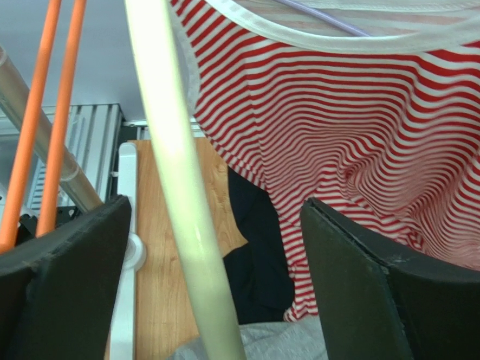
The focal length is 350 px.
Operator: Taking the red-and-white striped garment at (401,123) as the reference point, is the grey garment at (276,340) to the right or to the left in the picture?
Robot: Left.
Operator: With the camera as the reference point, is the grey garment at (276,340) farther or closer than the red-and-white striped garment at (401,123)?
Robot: Farther.
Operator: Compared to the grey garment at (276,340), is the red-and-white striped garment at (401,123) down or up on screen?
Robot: Up.
